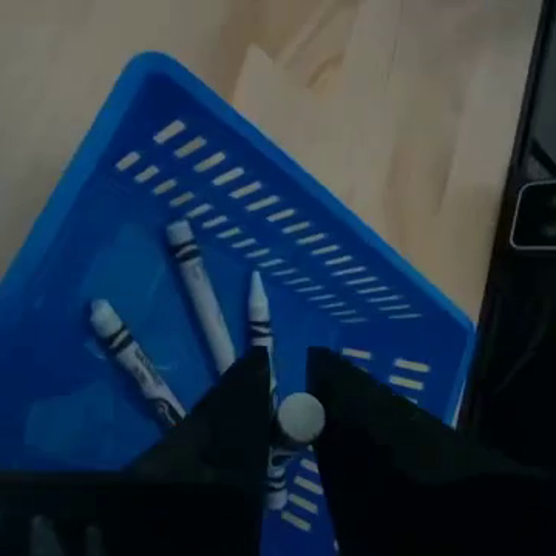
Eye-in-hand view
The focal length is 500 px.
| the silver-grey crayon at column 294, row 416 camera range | 8.6 centimeters |
